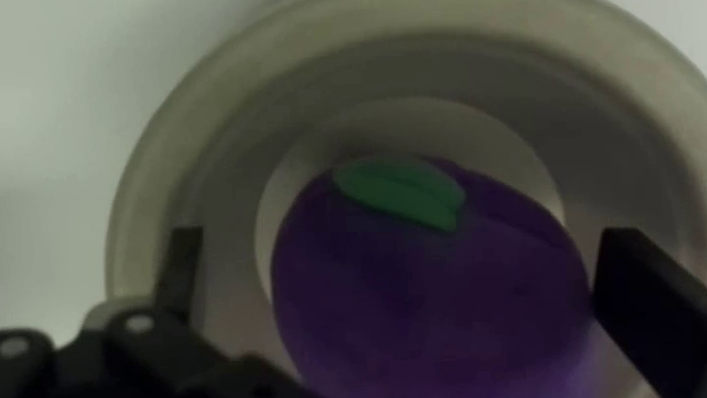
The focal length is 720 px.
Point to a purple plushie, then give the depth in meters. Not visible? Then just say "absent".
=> (428,319), 0.154 meters
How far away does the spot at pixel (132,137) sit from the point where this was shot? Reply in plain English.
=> I'd estimate 0.199 meters.
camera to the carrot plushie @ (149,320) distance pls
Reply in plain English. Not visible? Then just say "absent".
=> absent
